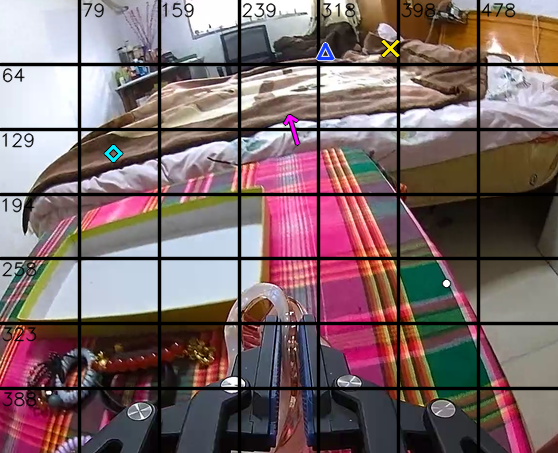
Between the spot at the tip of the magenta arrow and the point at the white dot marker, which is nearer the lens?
The point at the white dot marker.
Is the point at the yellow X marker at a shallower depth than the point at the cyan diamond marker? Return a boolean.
False
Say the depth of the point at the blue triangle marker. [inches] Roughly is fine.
~84 inches.
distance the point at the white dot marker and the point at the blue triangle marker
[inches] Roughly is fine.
~95 inches.
